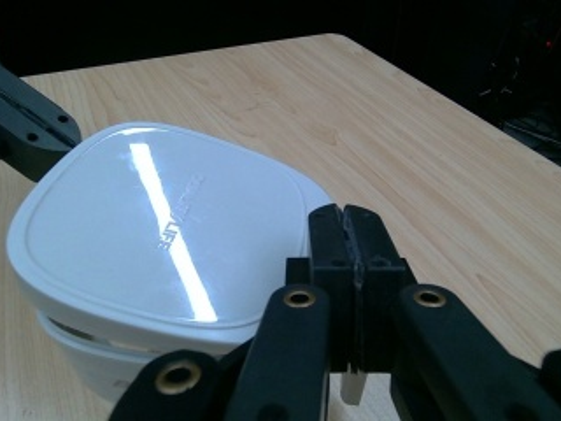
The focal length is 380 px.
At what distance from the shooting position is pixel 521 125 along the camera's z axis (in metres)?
1.737

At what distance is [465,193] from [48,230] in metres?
0.313

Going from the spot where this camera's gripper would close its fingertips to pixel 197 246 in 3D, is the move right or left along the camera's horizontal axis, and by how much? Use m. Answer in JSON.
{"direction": "left", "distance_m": 0.037}

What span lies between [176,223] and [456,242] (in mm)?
240

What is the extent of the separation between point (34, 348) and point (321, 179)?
0.732ft

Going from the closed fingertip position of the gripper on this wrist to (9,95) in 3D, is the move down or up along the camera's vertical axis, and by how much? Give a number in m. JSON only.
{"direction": "up", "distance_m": 0.049}

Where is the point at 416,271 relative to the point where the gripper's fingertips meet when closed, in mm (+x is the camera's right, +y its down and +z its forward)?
(76, 35, 144)

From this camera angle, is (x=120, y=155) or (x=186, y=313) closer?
(x=186, y=313)

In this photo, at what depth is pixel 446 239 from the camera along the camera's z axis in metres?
0.277

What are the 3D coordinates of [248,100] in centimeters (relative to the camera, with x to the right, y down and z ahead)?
(-3.4, -11.7, 41.1)

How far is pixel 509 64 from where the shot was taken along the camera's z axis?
1.532 meters

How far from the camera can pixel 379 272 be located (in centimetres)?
7.4

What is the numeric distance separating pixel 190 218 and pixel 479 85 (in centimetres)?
168.4

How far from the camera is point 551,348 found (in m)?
0.216

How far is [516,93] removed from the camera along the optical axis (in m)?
1.669

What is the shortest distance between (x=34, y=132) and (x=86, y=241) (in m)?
0.082

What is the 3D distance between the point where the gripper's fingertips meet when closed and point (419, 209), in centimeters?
21.2

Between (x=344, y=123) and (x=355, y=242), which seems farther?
(x=344, y=123)

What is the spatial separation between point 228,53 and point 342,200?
29.5 cm

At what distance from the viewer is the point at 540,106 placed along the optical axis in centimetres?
180.6

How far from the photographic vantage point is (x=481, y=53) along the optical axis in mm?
1419

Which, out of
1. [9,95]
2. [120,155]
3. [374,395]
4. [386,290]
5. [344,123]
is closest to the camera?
[386,290]

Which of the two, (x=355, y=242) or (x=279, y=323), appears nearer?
(x=279, y=323)

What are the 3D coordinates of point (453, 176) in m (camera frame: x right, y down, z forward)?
(0.156, -0.031, 0.334)

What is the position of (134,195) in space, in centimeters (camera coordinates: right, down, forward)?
(-3.6, -0.4, 9.8)

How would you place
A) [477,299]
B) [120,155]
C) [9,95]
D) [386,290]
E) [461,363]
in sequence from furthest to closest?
[477,299] > [9,95] > [120,155] > [386,290] > [461,363]

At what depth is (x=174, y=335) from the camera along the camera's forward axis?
0.258ft
